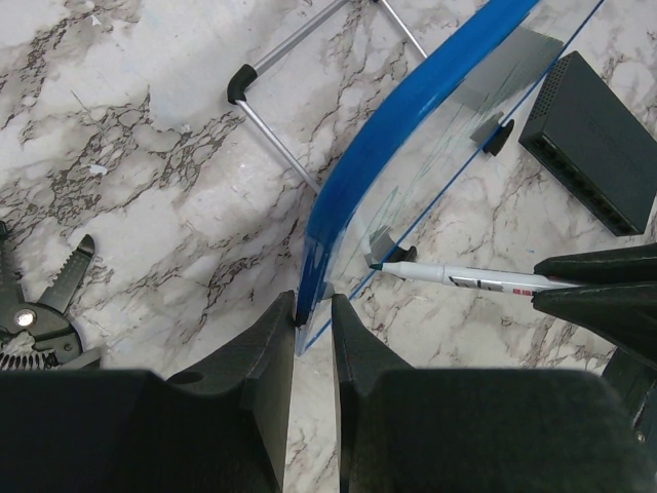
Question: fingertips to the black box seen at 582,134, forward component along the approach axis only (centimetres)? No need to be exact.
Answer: around 23 cm

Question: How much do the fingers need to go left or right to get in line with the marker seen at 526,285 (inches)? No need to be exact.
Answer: 4 in to the right

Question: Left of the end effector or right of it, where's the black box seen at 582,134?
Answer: right

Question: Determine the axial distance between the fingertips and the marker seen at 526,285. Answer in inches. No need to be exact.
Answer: around 1 in

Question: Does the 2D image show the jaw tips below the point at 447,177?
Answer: yes

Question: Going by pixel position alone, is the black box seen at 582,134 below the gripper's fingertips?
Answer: no

